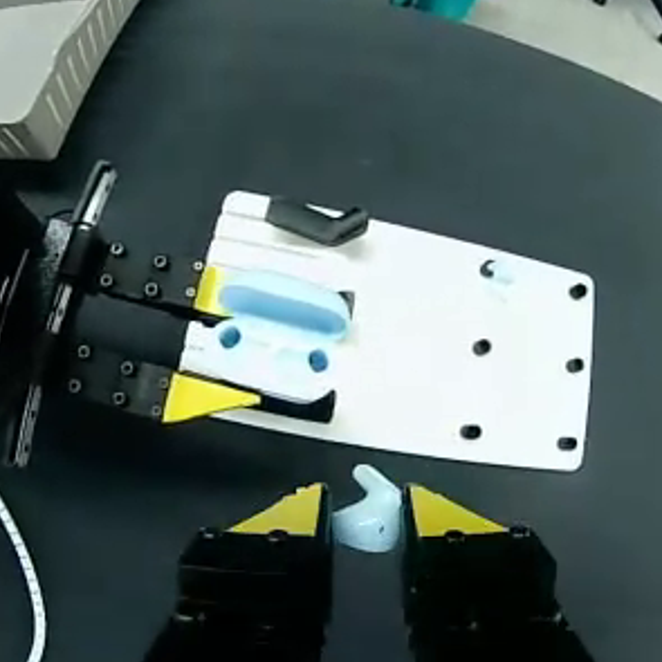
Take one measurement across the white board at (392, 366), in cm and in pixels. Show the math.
True size ≈ 15.8 cm
Edges: (376, 448), (419, 233)
Apparent size = √((419 - 376)² + (448 - 233)²) = 219 px
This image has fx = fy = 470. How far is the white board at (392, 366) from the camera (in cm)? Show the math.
Depth = focal length · true size / apparent size = 470 · 15.8 / 219 = 33.9 cm
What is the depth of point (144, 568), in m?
0.262
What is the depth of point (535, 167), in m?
0.394
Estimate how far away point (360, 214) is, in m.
0.302
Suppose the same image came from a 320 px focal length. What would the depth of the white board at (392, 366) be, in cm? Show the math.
Depth = focal length · true size / apparent size = 320 · 15.8 / 219 = 23.1 cm
